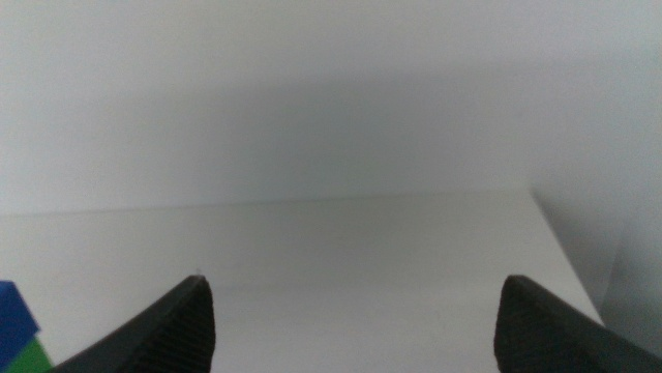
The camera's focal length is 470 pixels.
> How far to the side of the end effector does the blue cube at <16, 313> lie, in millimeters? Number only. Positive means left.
233
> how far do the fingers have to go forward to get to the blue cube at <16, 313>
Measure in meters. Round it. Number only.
0.18
